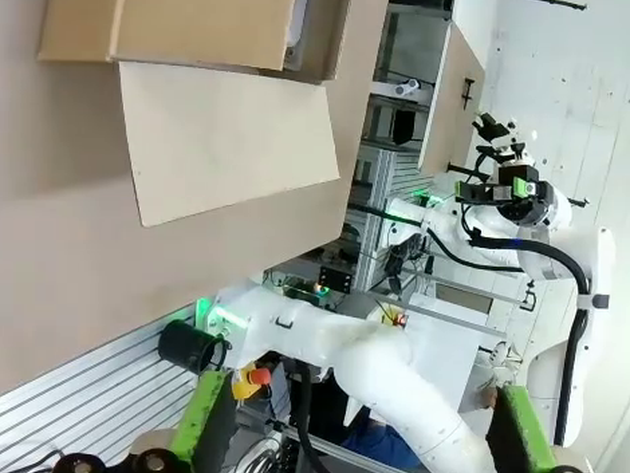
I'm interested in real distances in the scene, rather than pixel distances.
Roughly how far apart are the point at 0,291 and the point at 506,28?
3178mm

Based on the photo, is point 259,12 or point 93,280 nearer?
point 259,12

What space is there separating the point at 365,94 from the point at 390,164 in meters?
0.83

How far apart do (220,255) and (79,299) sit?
0.26m

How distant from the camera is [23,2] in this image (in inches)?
12.53

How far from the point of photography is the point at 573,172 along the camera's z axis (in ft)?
8.91

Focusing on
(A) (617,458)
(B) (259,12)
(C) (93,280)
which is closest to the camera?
(B) (259,12)

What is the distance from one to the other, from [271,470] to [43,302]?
0.95m

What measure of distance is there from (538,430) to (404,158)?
1899 mm

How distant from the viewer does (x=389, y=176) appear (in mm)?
1842

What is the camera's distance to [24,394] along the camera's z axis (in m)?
0.56

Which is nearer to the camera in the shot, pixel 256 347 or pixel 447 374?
pixel 256 347

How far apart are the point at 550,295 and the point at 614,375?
0.82m

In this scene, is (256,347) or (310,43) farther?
(256,347)

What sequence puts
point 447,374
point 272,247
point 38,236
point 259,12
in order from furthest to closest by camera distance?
1. point 447,374
2. point 272,247
3. point 38,236
4. point 259,12

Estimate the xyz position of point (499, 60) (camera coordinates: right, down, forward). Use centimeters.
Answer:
(117.2, -114.9, 284.5)

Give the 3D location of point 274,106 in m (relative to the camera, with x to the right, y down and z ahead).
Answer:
(-0.045, -0.141, 0.513)

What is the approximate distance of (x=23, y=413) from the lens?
56.2cm

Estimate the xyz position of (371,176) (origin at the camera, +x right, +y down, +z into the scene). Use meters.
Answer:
(0.220, -0.236, 1.871)

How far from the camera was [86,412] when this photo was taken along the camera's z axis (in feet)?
2.24

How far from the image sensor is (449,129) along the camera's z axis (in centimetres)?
194.3

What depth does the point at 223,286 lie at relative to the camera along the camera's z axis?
72.0 cm

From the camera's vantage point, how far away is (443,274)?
9.069 feet
